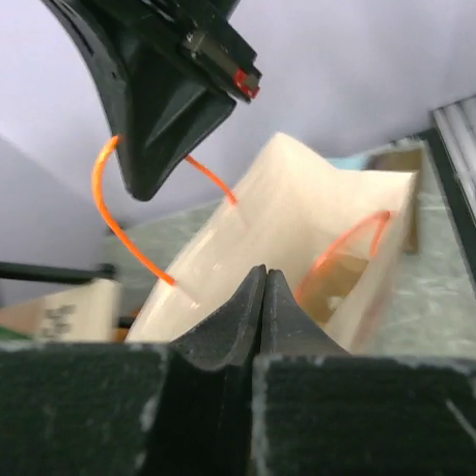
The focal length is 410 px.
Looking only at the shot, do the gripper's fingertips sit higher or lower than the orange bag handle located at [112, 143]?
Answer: In the shot, the gripper's fingertips appear lower than the orange bag handle located at [112, 143].
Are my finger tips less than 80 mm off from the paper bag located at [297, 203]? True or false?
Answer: False.
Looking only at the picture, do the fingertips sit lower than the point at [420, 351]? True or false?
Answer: False.
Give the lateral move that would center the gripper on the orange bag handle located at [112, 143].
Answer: It comes to 85 mm to the left.
